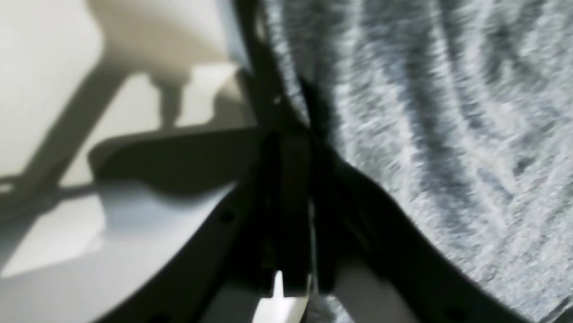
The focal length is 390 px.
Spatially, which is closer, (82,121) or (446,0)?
(82,121)

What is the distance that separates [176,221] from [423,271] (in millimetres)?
68

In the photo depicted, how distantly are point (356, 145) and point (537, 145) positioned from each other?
0.122 metres

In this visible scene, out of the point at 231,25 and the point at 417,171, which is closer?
the point at 231,25

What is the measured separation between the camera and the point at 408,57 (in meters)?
0.125

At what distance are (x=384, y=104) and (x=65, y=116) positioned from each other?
89 mm

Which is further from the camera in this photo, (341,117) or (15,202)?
(341,117)

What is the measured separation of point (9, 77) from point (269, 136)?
0.199 feet

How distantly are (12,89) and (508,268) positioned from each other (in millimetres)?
237

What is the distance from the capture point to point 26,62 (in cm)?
8.0

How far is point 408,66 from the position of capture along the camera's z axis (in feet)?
0.412

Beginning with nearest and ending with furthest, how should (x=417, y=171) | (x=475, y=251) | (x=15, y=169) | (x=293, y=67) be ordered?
(x=15, y=169), (x=293, y=67), (x=417, y=171), (x=475, y=251)

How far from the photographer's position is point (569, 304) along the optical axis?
0.268 metres

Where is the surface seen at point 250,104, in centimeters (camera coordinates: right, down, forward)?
(-1.0, -1.6, 10.8)

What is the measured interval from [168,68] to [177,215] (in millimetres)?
39

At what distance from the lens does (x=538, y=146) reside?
0.622ft

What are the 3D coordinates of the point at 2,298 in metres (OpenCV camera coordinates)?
(-0.065, 0.031, 0.090)

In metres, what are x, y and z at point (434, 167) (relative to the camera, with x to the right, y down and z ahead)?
(0.058, 0.002, 0.148)

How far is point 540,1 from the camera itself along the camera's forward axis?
15.6cm

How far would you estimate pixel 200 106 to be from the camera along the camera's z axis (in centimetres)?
10.1

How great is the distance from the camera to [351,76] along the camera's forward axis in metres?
0.116

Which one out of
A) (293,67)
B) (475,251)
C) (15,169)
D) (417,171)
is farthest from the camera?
(475,251)

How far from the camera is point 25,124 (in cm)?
8.3
